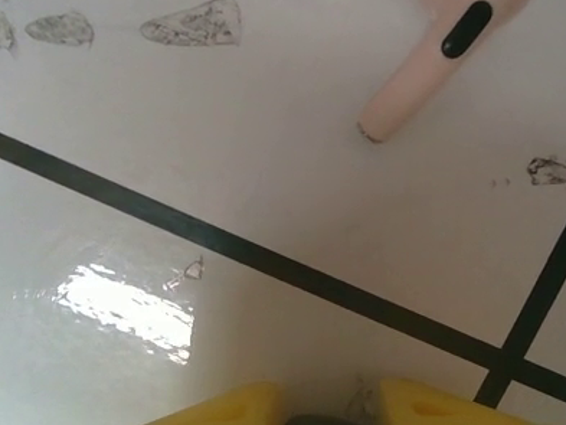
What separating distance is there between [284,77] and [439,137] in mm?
25

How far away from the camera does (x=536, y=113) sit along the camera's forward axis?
3.18 inches

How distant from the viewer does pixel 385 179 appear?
86 millimetres

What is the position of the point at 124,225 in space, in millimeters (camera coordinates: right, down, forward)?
(-25, 2, 93)

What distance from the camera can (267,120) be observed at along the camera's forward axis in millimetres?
86

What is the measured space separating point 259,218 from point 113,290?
0.091 ft

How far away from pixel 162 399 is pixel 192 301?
19 millimetres

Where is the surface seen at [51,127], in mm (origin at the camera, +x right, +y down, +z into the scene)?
(-36, -13, 91)

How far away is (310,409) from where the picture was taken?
0.095 metres

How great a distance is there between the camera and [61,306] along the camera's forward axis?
9.7 centimetres

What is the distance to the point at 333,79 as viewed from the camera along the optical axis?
84 millimetres

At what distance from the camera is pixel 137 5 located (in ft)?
0.281

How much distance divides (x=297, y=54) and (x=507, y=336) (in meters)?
0.055

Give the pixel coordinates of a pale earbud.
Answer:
[454,22]

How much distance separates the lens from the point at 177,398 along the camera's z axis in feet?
0.322
